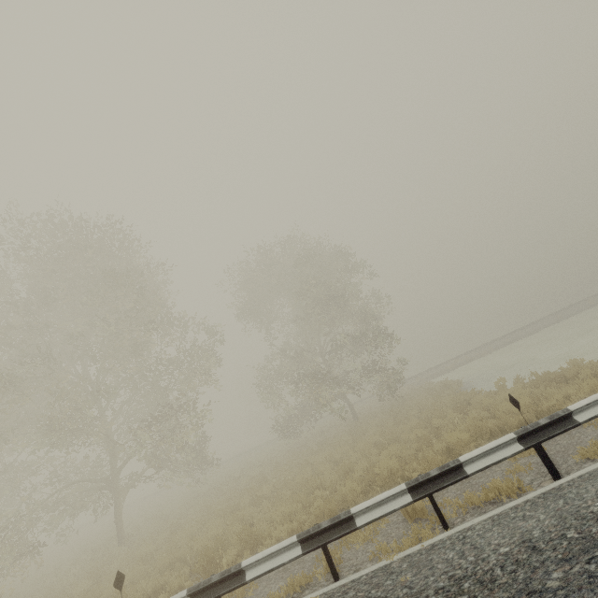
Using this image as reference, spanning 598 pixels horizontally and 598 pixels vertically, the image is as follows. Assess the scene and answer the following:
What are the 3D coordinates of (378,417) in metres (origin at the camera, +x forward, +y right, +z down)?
(20.11, 5.37, 7.95)

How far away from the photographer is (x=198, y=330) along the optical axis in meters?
19.5

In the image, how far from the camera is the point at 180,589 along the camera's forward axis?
6.87m

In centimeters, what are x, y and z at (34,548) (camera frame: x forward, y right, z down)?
(1284, -1137, 1069)

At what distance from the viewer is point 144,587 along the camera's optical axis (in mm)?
7984

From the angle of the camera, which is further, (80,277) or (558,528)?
(80,277)

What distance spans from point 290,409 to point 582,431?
19.0m

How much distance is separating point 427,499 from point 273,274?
62.7 ft

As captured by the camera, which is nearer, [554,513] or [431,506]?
[554,513]

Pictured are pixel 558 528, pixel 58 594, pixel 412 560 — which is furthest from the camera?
pixel 58 594

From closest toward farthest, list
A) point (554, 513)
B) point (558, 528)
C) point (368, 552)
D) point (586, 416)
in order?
point (558, 528)
point (554, 513)
point (586, 416)
point (368, 552)

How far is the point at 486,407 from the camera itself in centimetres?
1077

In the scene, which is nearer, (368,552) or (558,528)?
(558,528)

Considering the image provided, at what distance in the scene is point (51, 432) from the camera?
42.0 feet

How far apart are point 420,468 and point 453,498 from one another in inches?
50.6

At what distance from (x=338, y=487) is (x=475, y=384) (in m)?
13.5

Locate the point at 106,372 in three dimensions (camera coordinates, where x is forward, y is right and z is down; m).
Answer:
(17.16, -11.02, 4.21)

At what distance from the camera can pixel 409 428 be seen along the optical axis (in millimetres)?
12391

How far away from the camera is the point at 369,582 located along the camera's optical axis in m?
4.29

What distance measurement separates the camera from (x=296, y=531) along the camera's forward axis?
732cm

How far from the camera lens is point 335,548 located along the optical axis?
5.99 m

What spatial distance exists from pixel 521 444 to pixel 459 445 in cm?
293
